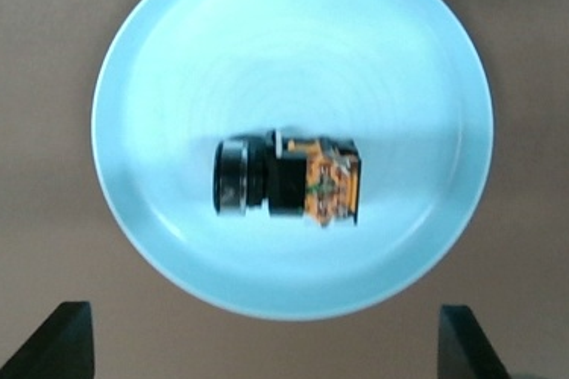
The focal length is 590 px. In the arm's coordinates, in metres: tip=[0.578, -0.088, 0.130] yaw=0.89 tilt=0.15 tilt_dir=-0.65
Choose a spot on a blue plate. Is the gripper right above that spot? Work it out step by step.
Blue plate: pixel (302, 35)
Going straight down, the gripper lands at: (277, 196)
Offset right in the picture ≈ 0.012 m
Offset up in the picture ≈ 0.069 m
Picture right, in the arm's axes = (cos(yaw), sin(yaw)) = (cos(0.89), sin(0.89)) = (0.629, 0.777)
Picture up, in the arm's axes = (-sin(yaw), cos(yaw)) = (-0.777, 0.629)
Move = offset right · picture right + offset up · picture up = 0.012 · (0.629, 0.777) + 0.069 · (-0.777, 0.629) = (-0.046, 0.053) m
Target = tip + move = (0.578, -0.088) + (-0.046, 0.053) = (0.532, -0.035) m
Length of the move = √((-0.046)² + 0.053²) = 0.070 m
Lined up (within 0.02 m)? 0.070 ≥ 0.02, so no
